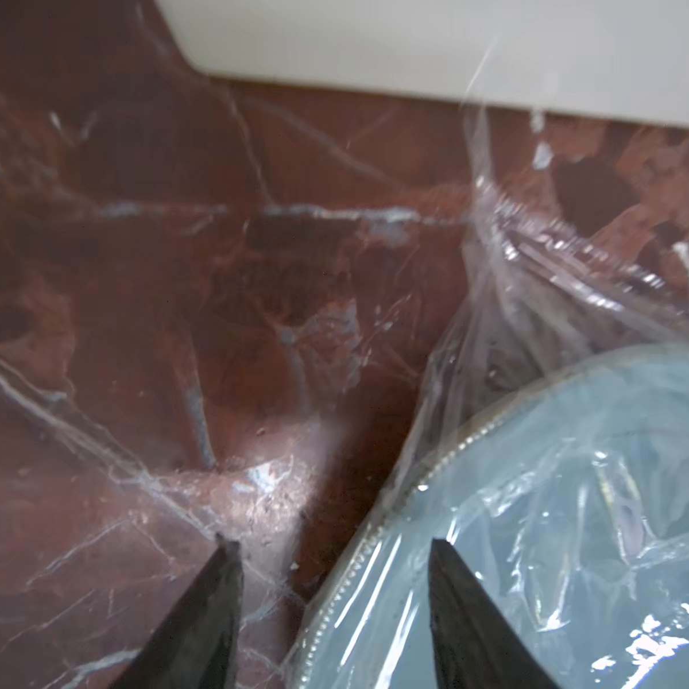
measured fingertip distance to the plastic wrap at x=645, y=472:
11 centimetres
